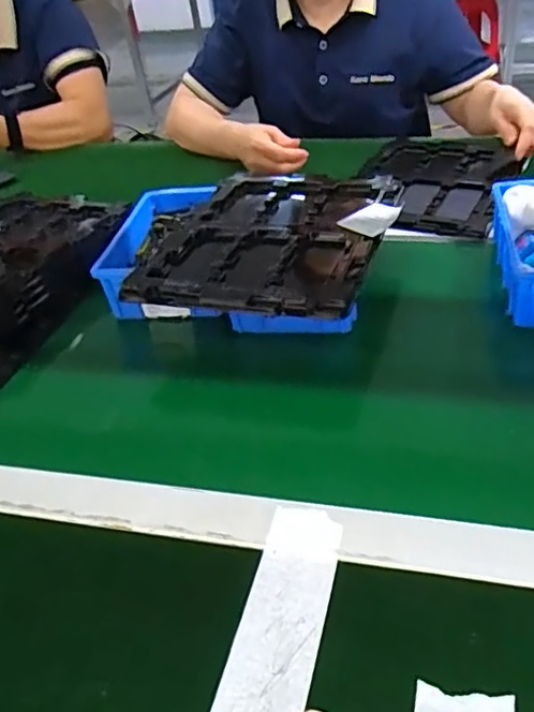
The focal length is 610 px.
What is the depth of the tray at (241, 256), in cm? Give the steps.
Edge pixels: (148, 230), (379, 246)
True size: about 24.4 cm
Apparent size = sqrt((379 - 148)^2 + (246 - 230)^2) = 232 px
Depth = focal length * true size / apparent size = 610 * 24.4 / 232 = 64.2 cm
